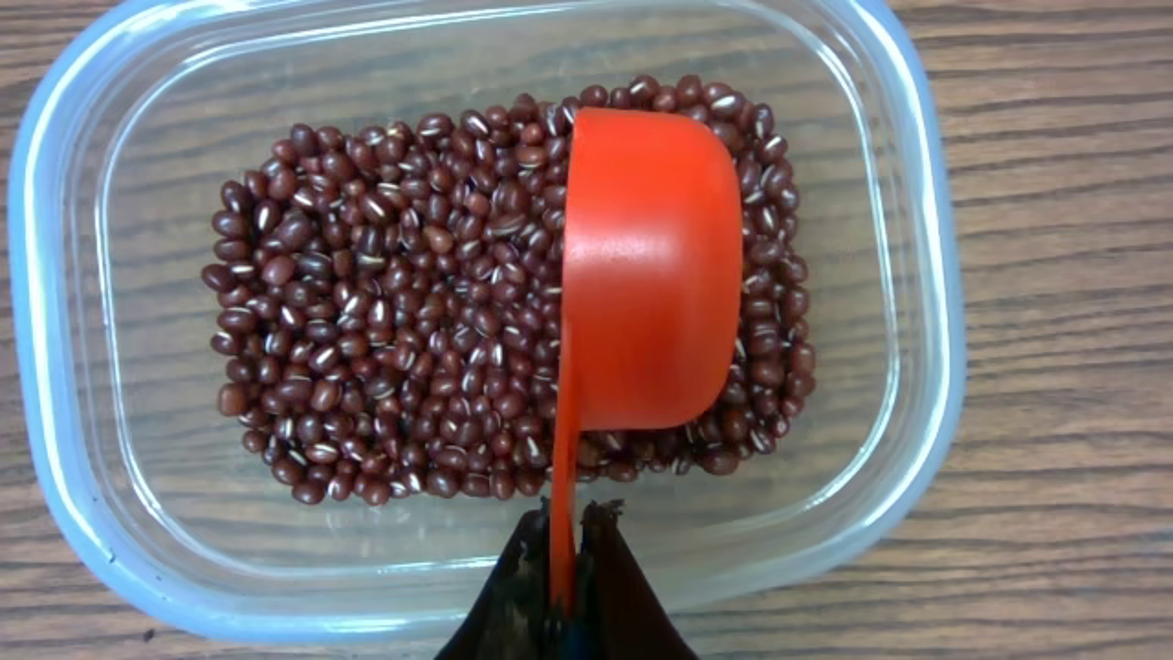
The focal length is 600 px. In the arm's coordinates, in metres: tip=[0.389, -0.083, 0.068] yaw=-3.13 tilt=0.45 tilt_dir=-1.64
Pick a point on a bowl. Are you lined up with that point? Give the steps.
Bowl: at (186, 81)
Spot straight below the gripper: (574, 482)
Gap right in the image ≈ -0.114 m
Gap up in the image ≈ 0.108 m
Image right, in the arm's axes = (cos(yaw), sin(yaw)) = (cos(-3.13), sin(-3.13)) = (-1.000, -0.012)
Image up, in the arm's axes = (-sin(yaw), cos(yaw)) = (0.012, -1.000)
Move = gap right * image right + gap up * image up = -0.114 * (-1.000, -0.012) + 0.108 * (0.012, -1.000) = (0.115, -0.107) m
Goal = tip + move = (0.389, -0.083) + (0.115, -0.107) = (0.504, -0.190) m
Distance to move = sqrt(0.115^2 + (-0.107)^2) = 0.157 m
Lined up (within 0.02 m)? 0.157 >= 0.02, so no
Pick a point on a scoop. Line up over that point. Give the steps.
Scoop: at (653, 195)
Spot straight below the gripper: (574, 482)
Gap right in the image ≈ 0.011 m
Gap up in the image ≈ 0.055 m
Image right, in the arm's axes = (cos(yaw), sin(yaw)) = (cos(-3.13), sin(-3.13)) = (-1.000, -0.012)
Image up, in the arm's axes = (-sin(yaw), cos(yaw)) = (0.012, -1.000)
Move = gap right * image right + gap up * image up = 0.011 * (-1.000, -0.012) + 0.055 * (0.012, -1.000) = (-0.010, -0.055) m
Goal = tip + move = (0.389, -0.083) + (-0.010, -0.055) = (0.379, -0.138) m
Distance to move = sqrt((-0.010)^2 + (-0.055)^2) = 0.056 m
Lined up before moving (within 0.02 m)? 0.056 >= 0.02, so no
